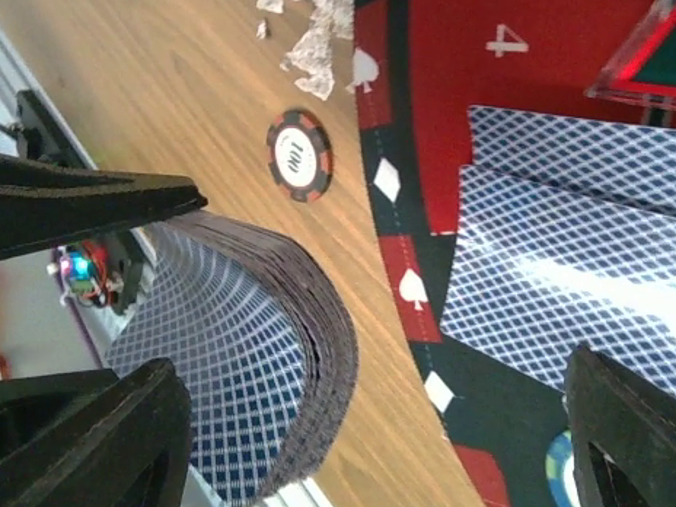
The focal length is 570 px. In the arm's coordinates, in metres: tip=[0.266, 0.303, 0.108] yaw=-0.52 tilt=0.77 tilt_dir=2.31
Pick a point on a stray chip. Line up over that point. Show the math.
Stray chip: at (296, 139)
Spot straight below the gripper: (596, 247)
Gap right in the image ~ -0.131 m
Gap up in the image ~ 0.017 m
Image right, in the arm's axes = (cos(yaw), sin(yaw)) = (cos(-0.52), sin(-0.52)) = (0.868, -0.497)
Image up, in the arm's axes = (-sin(yaw), cos(yaw)) = (0.497, 0.868)
Move = gap right * image right + gap up * image up = -0.131 * (0.868, -0.497) + 0.017 * (0.497, 0.868) = (-0.105, 0.080) m
Target = tip + move = (0.266, 0.303) + (-0.105, 0.080) = (0.161, 0.383) m
Length of the move = sqrt((-0.105)**2 + 0.080**2) = 0.132 m
Lined up before moving (within 0.02 m)? 0.132 >= 0.02, so no
